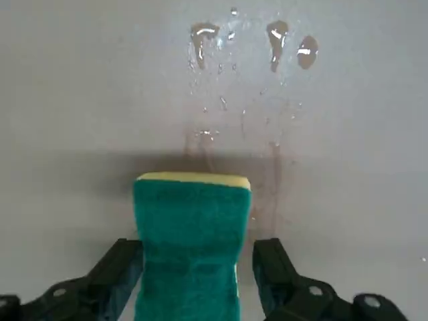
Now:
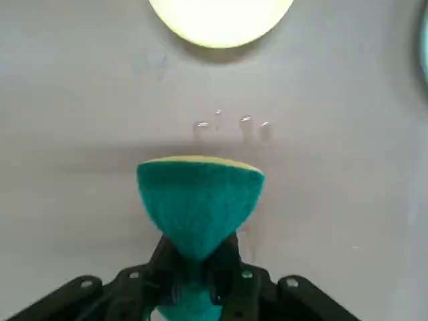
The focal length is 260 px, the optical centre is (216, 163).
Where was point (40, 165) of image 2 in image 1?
out of view
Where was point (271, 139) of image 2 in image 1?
[313, 69]
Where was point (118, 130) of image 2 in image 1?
[69, 26]
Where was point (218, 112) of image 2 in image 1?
[233, 13]
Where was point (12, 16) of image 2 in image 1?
out of view
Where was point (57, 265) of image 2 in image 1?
out of view
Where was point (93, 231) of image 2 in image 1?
[17, 192]
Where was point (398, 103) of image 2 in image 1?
out of view
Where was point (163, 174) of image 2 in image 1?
moved
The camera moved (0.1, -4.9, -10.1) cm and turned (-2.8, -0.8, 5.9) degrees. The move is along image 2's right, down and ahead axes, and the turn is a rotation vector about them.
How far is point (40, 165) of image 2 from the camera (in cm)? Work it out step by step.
In image 1: out of view, so can't triangulate
Estimated depth ≈ 26.3 cm
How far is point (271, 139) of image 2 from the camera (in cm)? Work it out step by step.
In image 1: (313, 69)
Lens distortion: small
With the camera's turn undone = (313, 69) rotated by (2.8, 0.8, -5.9) degrees = (308, 44)
Shift in y = 44 − 139 = -95 px
Pixels from centre = 44 − 163 = -119 px
Depth = (focal length × move down − pixels from centre × move ahead) / shift = (260 × (-4.9) − (-119) × (-10.1)) / (-95) = (-1274 − 1201.9) / (-95) = -2475.9 / (-95) = 26.1 cm
